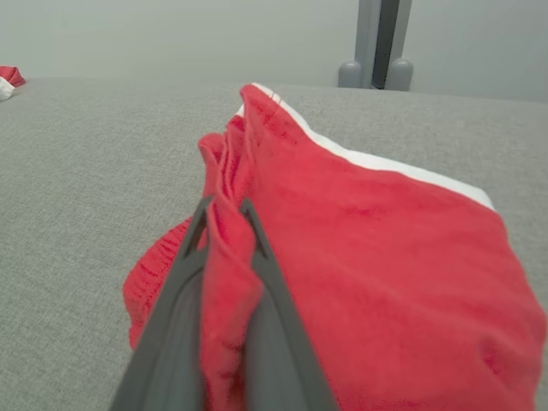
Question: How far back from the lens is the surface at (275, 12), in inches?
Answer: 23.4 in.

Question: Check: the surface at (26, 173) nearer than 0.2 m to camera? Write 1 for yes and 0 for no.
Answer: 0

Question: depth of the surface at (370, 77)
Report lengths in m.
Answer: 0.653 m.

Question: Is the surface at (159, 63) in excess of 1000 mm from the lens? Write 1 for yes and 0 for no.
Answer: 0

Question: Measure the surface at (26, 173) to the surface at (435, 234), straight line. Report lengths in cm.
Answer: 31.4 cm.

